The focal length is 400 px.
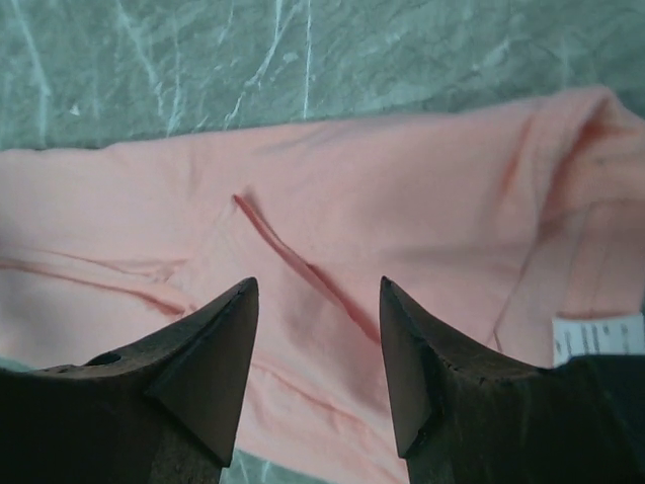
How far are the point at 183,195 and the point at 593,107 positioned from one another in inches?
9.32

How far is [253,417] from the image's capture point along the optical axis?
0.957ft

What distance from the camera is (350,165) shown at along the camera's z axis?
210 millimetres

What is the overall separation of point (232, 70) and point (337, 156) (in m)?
0.086

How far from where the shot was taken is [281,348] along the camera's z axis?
25.0 centimetres

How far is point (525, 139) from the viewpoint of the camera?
0.148 metres

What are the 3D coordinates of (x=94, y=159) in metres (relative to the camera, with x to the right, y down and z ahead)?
(-0.180, -0.065, 0.315)

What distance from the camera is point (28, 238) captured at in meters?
0.390

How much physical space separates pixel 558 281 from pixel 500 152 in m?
0.067

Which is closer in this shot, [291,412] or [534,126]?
[534,126]

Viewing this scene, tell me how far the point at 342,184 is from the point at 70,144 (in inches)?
9.80

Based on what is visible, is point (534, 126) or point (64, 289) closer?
point (534, 126)

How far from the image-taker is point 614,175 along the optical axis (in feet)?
0.505

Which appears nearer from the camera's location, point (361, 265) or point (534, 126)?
point (534, 126)

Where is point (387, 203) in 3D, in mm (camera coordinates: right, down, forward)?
(33, -20, 204)

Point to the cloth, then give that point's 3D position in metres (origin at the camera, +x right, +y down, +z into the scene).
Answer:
(384, 171), at (0.031, -0.035, 0.197)

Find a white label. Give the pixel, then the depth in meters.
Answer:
[596,334], 0.169 meters

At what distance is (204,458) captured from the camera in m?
0.089

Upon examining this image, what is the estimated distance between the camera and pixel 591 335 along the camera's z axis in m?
0.170
